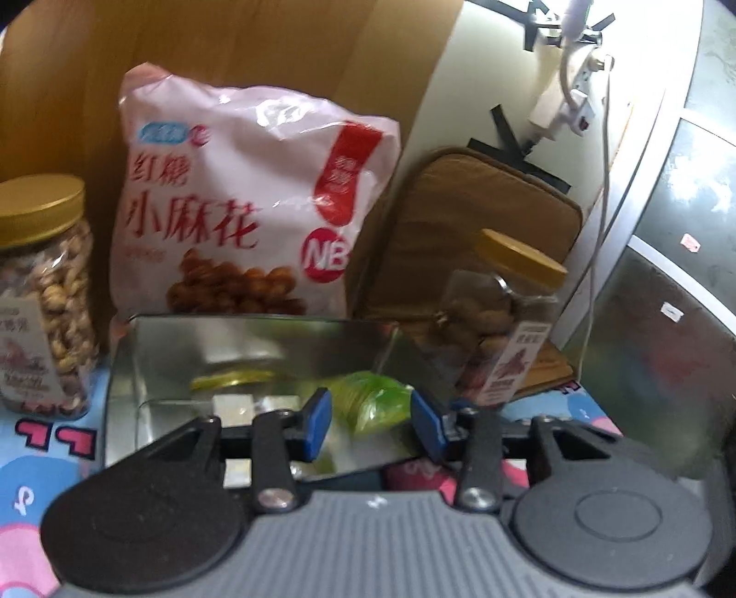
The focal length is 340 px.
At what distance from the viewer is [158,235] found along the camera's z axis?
190 mm

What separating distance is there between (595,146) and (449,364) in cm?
44.0

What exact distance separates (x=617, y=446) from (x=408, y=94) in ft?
1.038

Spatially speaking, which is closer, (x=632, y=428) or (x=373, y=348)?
(x=373, y=348)

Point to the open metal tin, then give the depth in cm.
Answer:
(258,341), 22.9 cm

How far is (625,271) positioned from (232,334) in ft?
1.924

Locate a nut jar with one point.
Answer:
(44, 299)

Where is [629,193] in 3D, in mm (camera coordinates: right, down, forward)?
(436, -208, 443)

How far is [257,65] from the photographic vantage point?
0.201 metres

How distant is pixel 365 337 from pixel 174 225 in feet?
0.546

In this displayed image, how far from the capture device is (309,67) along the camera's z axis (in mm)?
221

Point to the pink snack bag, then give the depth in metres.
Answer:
(249, 207), 0.210 metres

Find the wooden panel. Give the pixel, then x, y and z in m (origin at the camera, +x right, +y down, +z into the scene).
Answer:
(230, 46), at (-0.110, -0.202, 0.182)

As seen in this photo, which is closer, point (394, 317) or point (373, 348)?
point (373, 348)

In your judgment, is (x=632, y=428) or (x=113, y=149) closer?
(x=113, y=149)

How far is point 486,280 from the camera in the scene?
28.4 centimetres

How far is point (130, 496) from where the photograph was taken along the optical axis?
0.050 metres

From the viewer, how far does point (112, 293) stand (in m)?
0.203

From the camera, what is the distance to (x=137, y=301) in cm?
20.5

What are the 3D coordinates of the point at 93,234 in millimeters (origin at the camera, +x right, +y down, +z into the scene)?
(-224, -64, 197)

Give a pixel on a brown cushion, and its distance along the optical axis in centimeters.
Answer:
(465, 221), 37.0 centimeters

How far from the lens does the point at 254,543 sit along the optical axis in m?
0.046
